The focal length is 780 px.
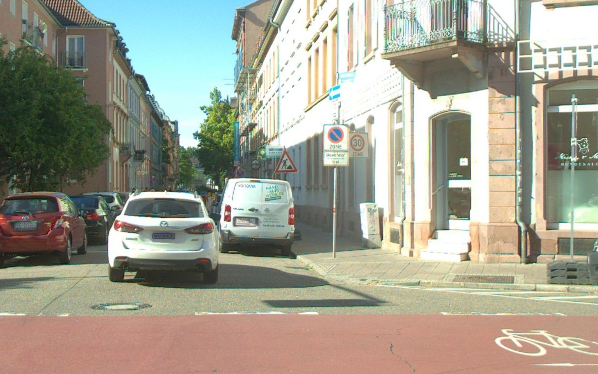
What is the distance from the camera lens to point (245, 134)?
241ft

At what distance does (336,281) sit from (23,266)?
21.8ft

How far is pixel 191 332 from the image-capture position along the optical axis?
7945 millimetres

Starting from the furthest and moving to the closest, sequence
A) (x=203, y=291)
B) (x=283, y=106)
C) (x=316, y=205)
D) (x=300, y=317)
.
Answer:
(x=283, y=106) > (x=316, y=205) > (x=203, y=291) > (x=300, y=317)

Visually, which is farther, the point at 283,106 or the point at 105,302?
the point at 283,106

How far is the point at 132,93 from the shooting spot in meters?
76.6

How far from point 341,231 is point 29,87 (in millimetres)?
14177

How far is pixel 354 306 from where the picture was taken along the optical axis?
10.1 metres

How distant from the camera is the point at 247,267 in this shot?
1624cm

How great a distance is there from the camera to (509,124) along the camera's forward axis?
635 inches

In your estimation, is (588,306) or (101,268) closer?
(588,306)

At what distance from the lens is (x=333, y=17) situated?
28756 millimetres

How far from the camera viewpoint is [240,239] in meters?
19.5

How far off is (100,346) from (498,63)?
11365 mm

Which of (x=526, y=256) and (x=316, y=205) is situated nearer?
(x=526, y=256)

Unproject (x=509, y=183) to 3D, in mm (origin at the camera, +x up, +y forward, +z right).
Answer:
(71, 16143, 4231)

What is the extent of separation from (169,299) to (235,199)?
29.1 feet

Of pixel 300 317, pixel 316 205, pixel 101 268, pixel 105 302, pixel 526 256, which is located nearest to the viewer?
pixel 300 317

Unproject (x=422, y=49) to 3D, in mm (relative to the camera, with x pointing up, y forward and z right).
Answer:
(2685, 16265, 2518)

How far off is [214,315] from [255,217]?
10.4 meters

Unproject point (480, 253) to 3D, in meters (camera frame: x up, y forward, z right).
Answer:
(-1.30, 16.41, 3.73)

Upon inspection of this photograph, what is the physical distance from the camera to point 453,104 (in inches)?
672

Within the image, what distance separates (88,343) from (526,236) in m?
10.8
